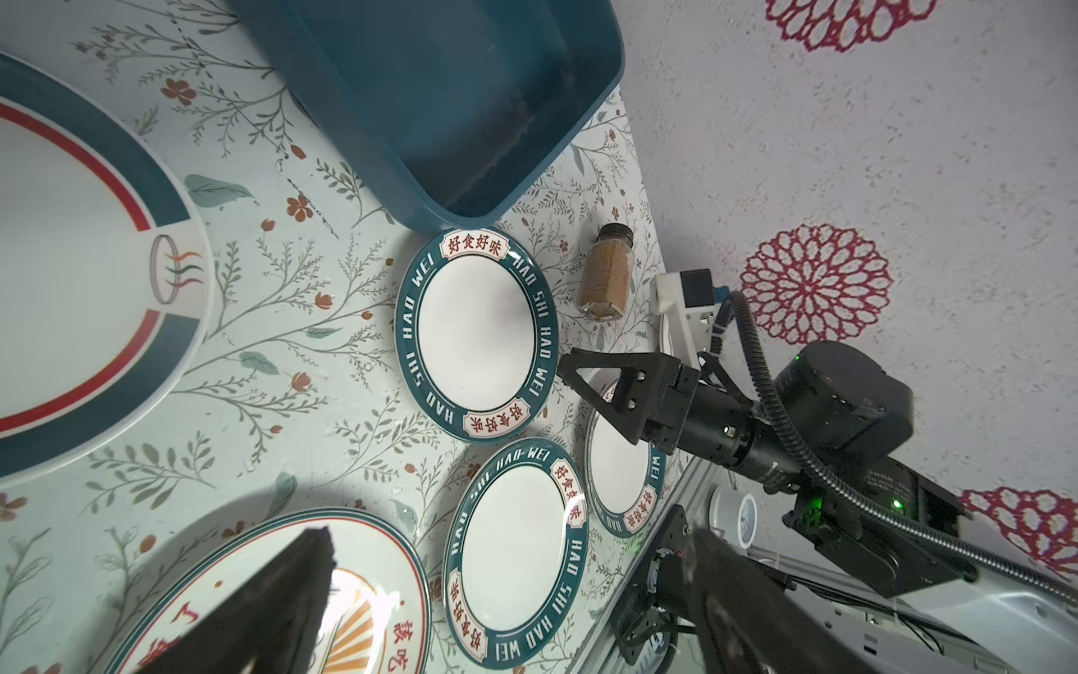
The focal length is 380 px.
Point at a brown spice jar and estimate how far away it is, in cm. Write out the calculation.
Position in the image: (606, 275)
Endpoints: (601, 321), (614, 223)
Span in pixels = sqrt((614 - 601)**2 + (321 - 223)**2) = 99 px
True span ~ 11.4 cm
Depth = focal length * true span / span in pixels = 380 * 11.4 / 99 = 43.8 cm
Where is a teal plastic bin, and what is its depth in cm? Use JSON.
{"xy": [466, 87], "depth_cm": 35.5}
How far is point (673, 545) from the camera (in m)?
0.532
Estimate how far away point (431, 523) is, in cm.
30.5
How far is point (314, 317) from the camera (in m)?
0.259
